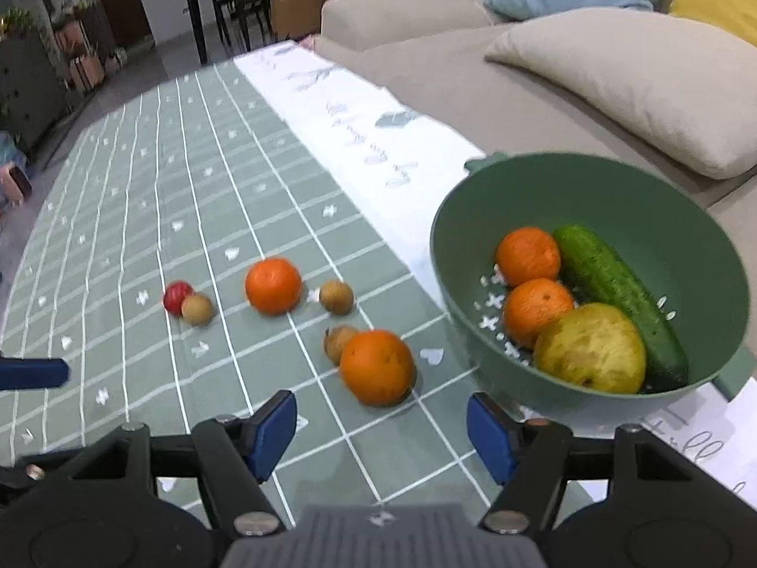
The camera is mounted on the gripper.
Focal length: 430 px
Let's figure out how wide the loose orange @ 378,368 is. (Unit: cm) 4
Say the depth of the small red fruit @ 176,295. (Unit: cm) 32
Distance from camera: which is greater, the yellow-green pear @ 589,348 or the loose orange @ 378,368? loose orange
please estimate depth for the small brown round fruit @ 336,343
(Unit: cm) 26
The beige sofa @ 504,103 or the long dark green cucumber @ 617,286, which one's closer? long dark green cucumber
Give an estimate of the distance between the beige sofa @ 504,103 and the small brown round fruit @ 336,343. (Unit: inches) 16
